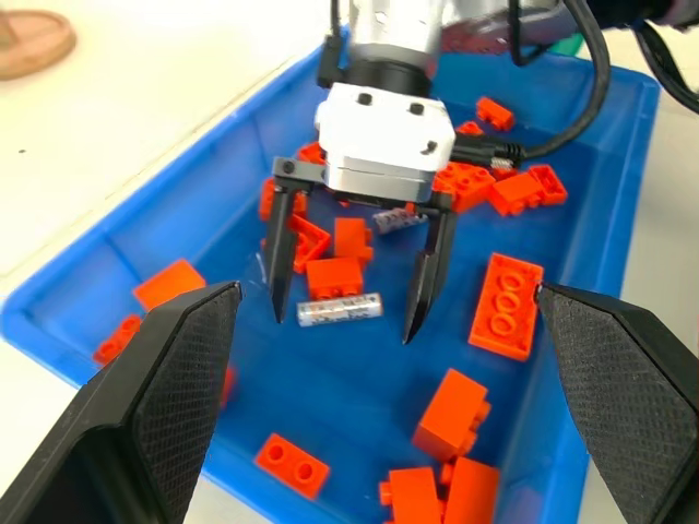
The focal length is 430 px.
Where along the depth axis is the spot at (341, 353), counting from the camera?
approximately 226 mm
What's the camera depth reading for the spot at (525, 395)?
approximately 209 mm
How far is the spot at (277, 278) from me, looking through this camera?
approximately 222 mm
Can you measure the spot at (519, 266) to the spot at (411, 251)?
approximately 63 mm
